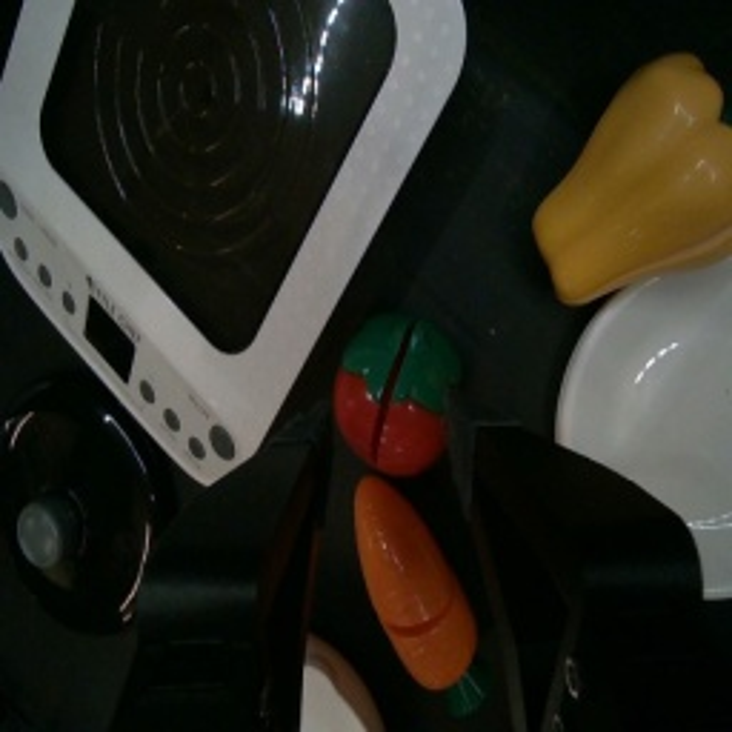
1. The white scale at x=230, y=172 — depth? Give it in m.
Roughly 0.177 m.
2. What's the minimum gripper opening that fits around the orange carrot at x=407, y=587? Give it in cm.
Somewhere near 3.1 cm.
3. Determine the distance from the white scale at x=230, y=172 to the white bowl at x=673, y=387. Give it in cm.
I get 18.8 cm.
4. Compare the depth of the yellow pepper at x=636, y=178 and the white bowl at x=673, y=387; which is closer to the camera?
The yellow pepper, it seems.
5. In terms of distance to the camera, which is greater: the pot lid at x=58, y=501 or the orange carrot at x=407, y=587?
Looks like the pot lid.
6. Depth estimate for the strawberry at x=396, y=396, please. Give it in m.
I'd say 0.166 m.
